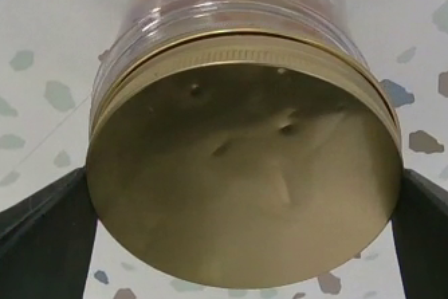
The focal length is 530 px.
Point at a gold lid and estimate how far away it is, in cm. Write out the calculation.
Location: (246, 162)
Endpoints: (87, 160), (401, 160)
Size in the image = 401 - 87 = 314 px
Actual size ≈ 7.6 cm
Depth = focal length × actual size / size in the image = 530 × 7.6 / 314 = 12.8 cm
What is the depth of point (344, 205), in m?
0.14
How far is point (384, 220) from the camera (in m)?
0.14
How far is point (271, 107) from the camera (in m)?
0.12
